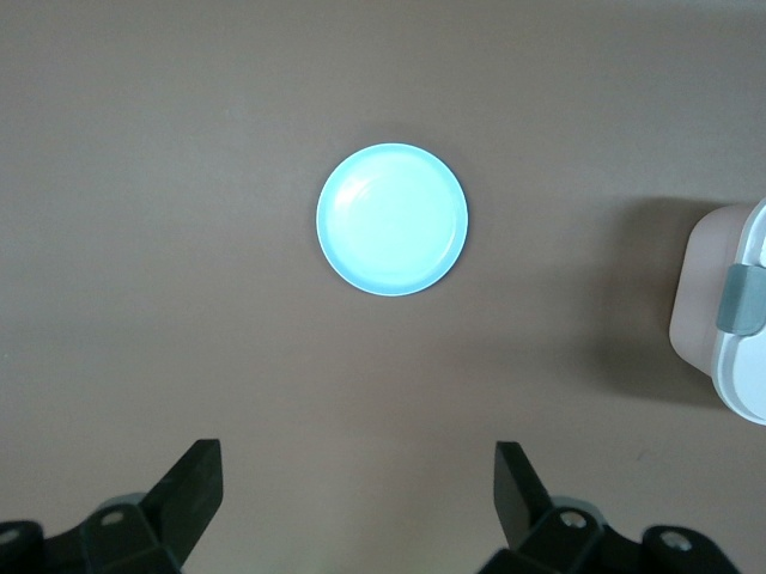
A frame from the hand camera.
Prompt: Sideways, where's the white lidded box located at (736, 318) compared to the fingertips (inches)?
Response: For the fingers to line up with the white lidded box located at (736, 318), the hand should shift 13.2 inches to the right.

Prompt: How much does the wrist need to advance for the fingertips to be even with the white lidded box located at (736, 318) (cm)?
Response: The approach depth from the fingertips to the white lidded box located at (736, 318) is about 26.6 centimetres.

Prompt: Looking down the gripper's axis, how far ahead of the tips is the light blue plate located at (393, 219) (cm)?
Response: The axial distance from the jaws to the light blue plate located at (393, 219) is 42.7 centimetres.

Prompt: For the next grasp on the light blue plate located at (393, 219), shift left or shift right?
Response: Relative to the gripper, the light blue plate located at (393, 219) is on the right.

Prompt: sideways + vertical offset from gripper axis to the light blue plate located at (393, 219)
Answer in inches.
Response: To line the gripper up with the light blue plate located at (393, 219) in its own frame, it should move 0.7 inches to the right and 4.6 inches up.

